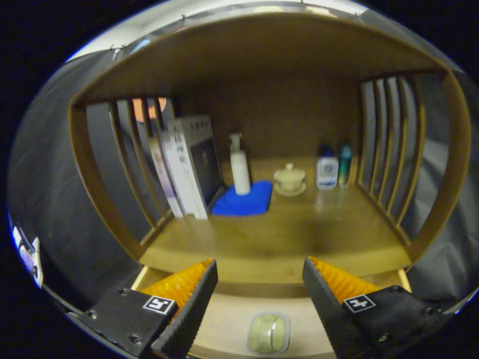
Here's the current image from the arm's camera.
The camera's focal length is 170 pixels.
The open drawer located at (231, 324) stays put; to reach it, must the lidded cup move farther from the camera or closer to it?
closer
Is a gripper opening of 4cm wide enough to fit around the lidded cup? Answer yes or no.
no
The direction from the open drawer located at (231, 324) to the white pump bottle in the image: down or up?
up
